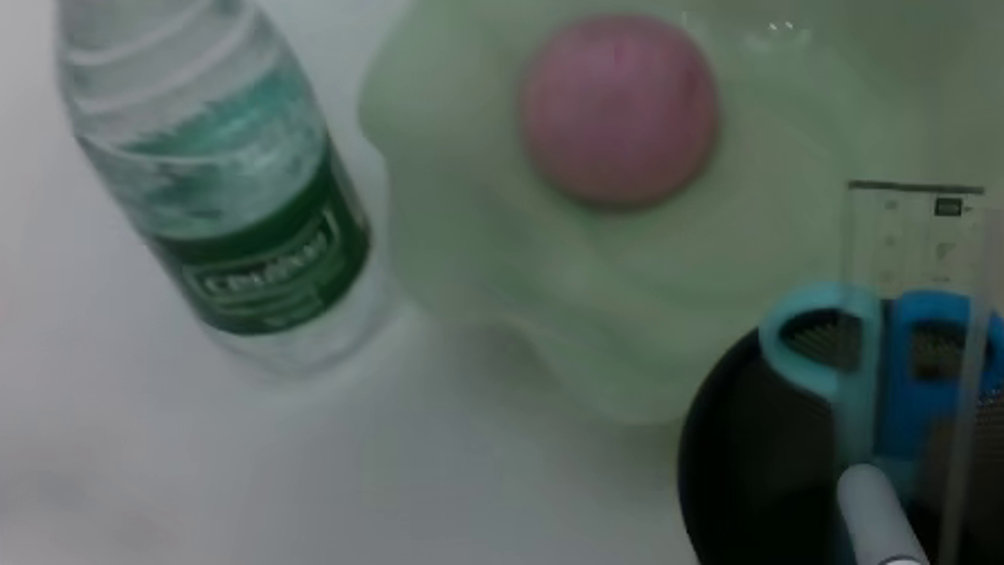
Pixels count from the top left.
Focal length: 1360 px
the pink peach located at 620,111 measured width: 64 mm
